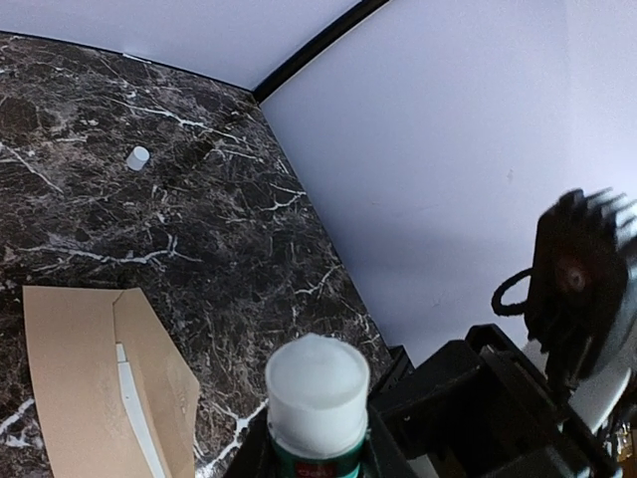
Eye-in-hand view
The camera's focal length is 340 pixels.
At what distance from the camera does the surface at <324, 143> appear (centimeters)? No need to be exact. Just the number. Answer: 79
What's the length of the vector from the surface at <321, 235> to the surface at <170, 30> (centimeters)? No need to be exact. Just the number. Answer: 51
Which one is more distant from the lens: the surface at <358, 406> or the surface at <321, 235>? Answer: surface at <321, 235>
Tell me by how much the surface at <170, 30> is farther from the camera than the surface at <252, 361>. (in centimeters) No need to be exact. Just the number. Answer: 10
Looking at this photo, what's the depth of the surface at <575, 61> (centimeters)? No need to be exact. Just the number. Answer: 48
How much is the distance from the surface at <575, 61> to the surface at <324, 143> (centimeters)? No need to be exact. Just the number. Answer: 61
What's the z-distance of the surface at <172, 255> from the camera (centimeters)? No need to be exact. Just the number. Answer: 39
